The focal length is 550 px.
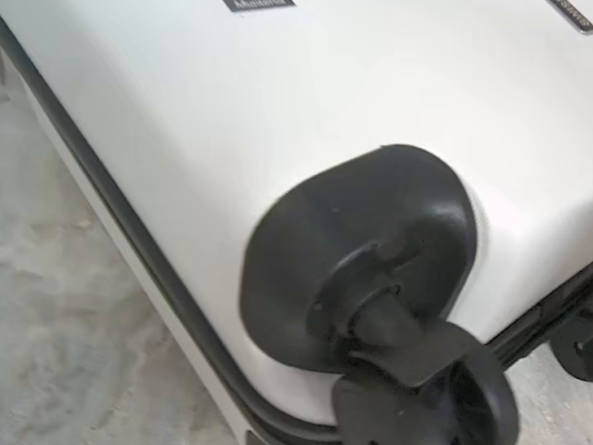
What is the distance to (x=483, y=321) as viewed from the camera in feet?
0.706

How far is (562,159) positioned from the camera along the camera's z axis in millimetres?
208

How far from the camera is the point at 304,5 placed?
23.2cm

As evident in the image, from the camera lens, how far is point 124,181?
10.56 inches

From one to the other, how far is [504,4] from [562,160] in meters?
0.096

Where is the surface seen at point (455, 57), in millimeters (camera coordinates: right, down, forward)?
(67, -64, 231)

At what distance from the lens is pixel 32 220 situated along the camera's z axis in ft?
1.392

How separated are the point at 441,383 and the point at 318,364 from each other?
0.150ft

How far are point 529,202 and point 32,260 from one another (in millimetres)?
328

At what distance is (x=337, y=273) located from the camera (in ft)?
0.555

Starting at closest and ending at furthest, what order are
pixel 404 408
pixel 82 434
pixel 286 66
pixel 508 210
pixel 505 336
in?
1. pixel 404 408
2. pixel 508 210
3. pixel 286 66
4. pixel 505 336
5. pixel 82 434

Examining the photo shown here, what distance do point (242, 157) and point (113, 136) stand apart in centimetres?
8.5

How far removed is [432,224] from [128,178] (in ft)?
0.451

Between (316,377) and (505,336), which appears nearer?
(316,377)

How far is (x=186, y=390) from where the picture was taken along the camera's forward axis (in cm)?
36.7

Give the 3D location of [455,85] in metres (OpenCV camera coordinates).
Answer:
(0.065, -0.051, 0.220)

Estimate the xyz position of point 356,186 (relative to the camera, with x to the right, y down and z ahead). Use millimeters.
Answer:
(20, -10, 178)

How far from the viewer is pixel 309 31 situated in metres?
0.224

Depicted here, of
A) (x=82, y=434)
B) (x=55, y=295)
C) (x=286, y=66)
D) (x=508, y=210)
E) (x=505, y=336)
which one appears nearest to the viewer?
(x=508, y=210)

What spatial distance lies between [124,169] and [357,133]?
111 millimetres

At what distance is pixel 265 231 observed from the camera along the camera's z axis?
0.581ft

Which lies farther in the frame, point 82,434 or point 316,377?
point 82,434

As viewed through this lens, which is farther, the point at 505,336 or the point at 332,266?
the point at 505,336
